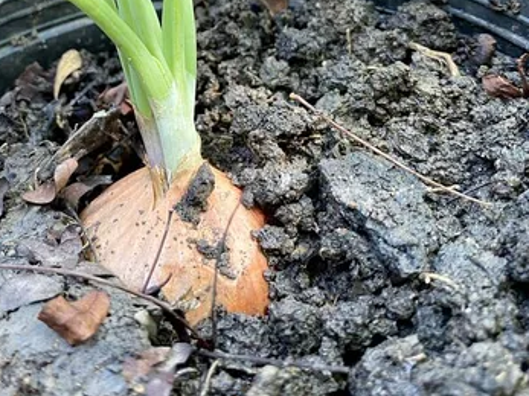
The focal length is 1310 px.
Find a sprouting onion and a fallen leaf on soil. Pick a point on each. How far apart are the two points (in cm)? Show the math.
Sprouting onion: pixel (160, 83), depth: about 41.6 cm
Fallen leaf on soil: pixel (76, 316), depth: about 39.8 cm
Difference in the image plane: about 7.5 cm
Depth difference = 41.6 - 39.8 = 1.8 cm
Distance = sqrt(difference in the image plane^2 + depth difference^2) = sqrt(7.5^2 + 1.8^2) = 7.7 cm
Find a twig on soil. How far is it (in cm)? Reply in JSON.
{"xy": [102, 284], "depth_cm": 41.3}
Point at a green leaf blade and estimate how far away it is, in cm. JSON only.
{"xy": [99, 19], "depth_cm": 39.0}
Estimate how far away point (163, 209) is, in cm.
43.4
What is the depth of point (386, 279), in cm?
41.4
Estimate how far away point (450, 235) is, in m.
0.415
